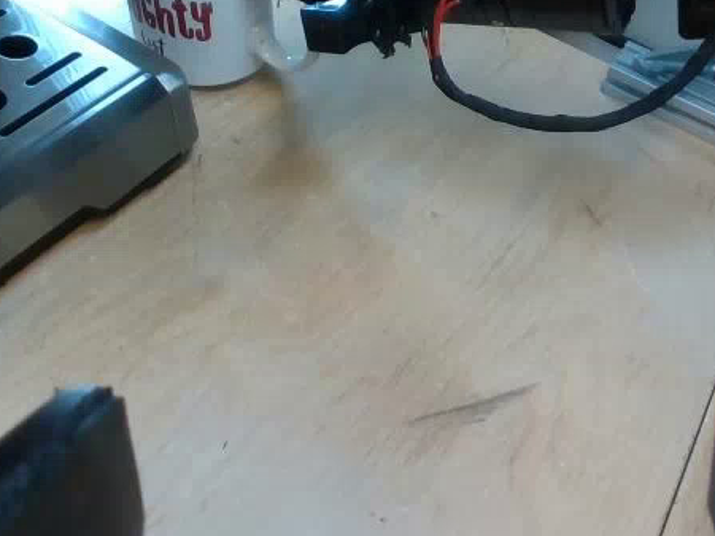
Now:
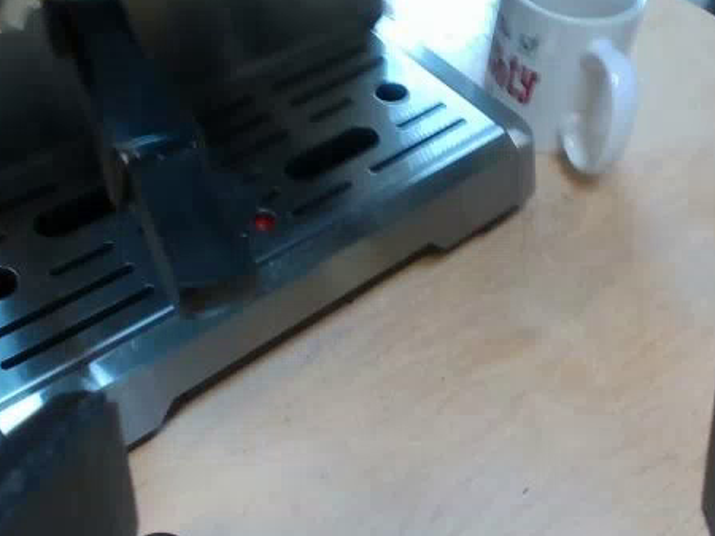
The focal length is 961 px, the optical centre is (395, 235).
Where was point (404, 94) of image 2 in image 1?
[31, 47]
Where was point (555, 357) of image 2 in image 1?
[241, 302]
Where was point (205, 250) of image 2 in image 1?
out of view
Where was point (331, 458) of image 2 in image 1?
hidden
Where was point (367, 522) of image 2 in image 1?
hidden
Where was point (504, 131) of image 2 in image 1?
[151, 75]
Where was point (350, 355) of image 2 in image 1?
[11, 343]
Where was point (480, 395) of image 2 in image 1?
[166, 357]
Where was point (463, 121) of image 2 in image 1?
[103, 70]
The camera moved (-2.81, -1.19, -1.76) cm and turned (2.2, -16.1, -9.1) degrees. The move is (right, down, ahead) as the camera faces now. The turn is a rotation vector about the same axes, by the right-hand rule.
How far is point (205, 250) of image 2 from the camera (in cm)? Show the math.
In image 1: out of view, so can't triangulate
Depth by eye ≈ 24.1 cm
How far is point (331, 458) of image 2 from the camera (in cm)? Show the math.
In image 1: hidden, so can't triangulate
Depth by eye ≈ 42.0 cm
